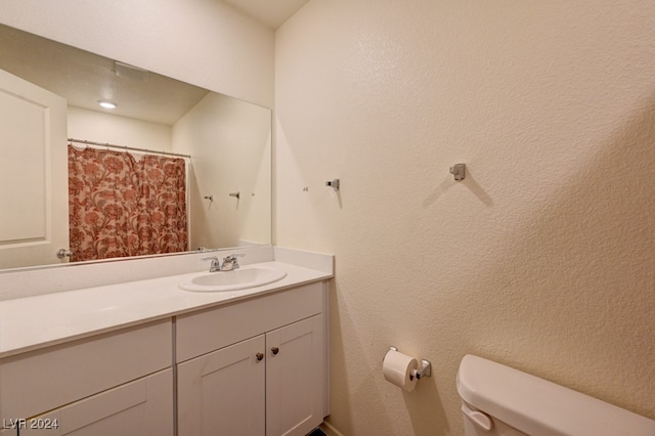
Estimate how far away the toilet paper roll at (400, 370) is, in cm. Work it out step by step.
Edge pixels: (382, 364), (417, 380)
True span ≈ 15.1 cm
Apparent span = sqrt((417 - 382)^2 + (380 - 364)^2) = 38 px
Focal length ≈ 260 px
Distance = focal length * true span / apparent span = 260 * 15.1 / 38 = 103.3 cm
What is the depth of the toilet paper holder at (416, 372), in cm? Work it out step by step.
Edge pixels: (389, 350), (432, 367)
True span ≈ 18.0 cm
Apparent span = sqrt((432 - 389)^2 + (367 - 350)^2) = 46 px
Distance = focal length * true span / apparent span = 260 * 18.0 / 46 = 101.7 cm
